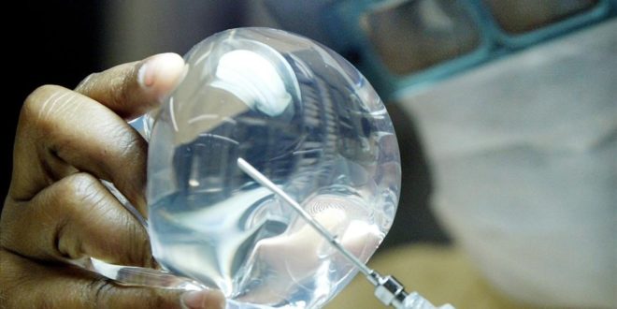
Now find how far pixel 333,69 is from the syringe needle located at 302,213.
My estimate is 0.059m.
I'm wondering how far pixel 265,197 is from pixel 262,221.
About 0.010m, straight-line.
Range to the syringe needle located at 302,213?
That's 0.357m.
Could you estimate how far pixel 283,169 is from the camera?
Approximately 0.368m.
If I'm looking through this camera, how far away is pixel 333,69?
Looks like 0.386m.
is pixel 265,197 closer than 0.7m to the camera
yes
